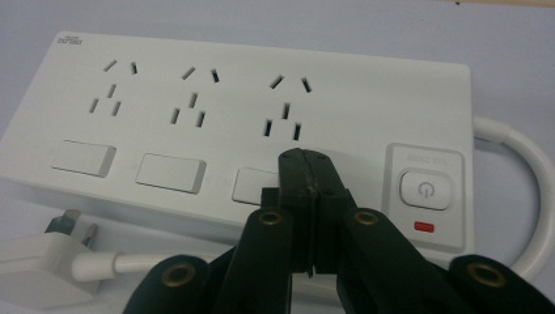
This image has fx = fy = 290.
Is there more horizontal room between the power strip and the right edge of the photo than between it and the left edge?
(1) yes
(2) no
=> 1
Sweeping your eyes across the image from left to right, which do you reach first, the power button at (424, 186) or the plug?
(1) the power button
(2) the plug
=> 2
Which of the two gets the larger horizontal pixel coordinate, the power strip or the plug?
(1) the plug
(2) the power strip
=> 2
